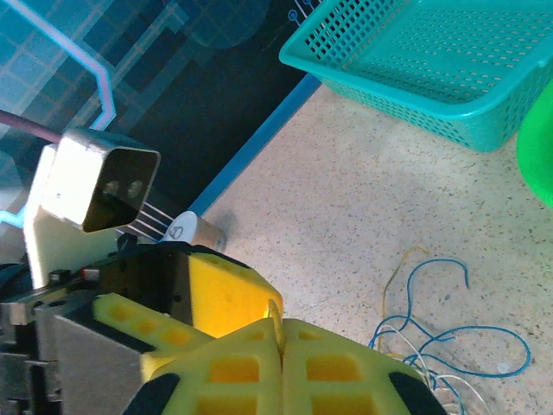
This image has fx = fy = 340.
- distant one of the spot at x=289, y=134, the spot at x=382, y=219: The spot at x=289, y=134.
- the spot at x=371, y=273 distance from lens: 0.35 metres.
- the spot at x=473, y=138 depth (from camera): 0.30 metres.
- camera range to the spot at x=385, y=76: 0.48 metres.
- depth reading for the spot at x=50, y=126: 0.51 metres.
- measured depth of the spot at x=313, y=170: 0.48 metres.
